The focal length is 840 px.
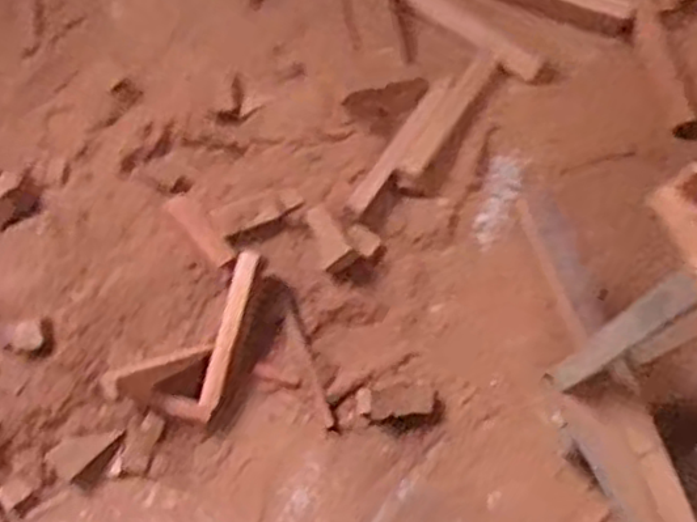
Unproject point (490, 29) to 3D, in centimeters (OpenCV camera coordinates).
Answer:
(26.1, -42.0, 158.5)

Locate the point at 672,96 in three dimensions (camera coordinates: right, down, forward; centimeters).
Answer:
(59.9, -30.1, 157.9)

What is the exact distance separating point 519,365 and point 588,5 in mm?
681

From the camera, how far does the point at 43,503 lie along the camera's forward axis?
4.241 ft

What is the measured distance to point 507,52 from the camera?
5.106ft

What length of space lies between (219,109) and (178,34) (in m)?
0.174

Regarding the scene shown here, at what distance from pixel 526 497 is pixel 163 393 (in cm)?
60.7

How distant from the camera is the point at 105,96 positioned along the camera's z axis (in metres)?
1.505

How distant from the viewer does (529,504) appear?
1315 millimetres

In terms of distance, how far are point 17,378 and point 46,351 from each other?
61 mm

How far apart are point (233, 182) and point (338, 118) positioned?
22.1cm

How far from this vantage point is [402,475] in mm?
1330

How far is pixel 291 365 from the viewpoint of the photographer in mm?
1367

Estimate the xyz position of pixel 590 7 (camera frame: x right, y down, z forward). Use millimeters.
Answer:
(440, -458, 1577)

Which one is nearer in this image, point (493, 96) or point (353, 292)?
point (353, 292)

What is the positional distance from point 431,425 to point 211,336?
15.24 inches

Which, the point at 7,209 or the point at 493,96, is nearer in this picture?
the point at 7,209

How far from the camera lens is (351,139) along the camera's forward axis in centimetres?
149.4

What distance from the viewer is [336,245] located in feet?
4.718

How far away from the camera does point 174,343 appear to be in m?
1.360
